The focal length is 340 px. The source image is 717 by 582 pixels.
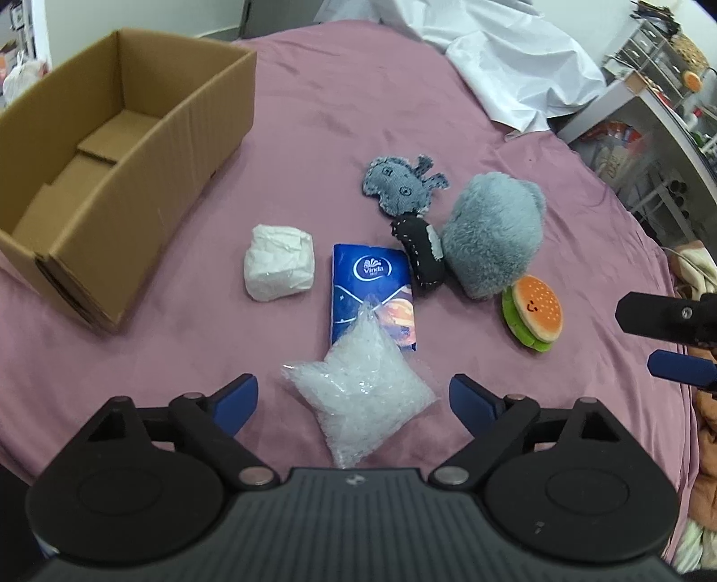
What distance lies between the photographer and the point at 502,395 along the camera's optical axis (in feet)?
0.693

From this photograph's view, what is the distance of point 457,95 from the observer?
418mm

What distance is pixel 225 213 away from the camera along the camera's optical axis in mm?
225

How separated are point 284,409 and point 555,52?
2.577ft

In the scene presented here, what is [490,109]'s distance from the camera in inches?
16.08

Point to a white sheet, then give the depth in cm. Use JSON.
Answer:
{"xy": [493, 58], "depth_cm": 51.3}

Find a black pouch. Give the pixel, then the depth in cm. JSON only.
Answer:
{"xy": [421, 257], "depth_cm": 21.1}

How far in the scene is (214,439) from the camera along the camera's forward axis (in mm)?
70

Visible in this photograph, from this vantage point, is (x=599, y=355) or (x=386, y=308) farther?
(x=599, y=355)

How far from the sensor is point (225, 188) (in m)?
0.234

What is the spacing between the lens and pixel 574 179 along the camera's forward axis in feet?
1.359

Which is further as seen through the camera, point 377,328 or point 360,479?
point 377,328

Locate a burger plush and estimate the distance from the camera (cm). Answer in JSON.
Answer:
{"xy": [535, 317], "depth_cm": 22.0}

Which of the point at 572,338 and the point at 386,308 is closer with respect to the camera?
the point at 386,308

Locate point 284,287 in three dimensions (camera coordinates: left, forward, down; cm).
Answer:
(4.2, 20.0, -0.7)

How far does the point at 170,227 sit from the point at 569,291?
0.342m

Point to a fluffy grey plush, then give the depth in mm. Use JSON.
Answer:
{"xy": [493, 233], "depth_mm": 198}

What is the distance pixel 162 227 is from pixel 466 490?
0.644ft

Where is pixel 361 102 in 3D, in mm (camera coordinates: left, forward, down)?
(-8, 329, -221)

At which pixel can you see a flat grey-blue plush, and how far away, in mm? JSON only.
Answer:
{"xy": [399, 186], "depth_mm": 258}

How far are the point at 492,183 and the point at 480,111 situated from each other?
12.05 inches

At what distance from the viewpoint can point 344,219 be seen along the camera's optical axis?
0.815 ft

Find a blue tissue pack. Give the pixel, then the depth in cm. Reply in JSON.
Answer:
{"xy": [372, 287], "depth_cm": 20.5}
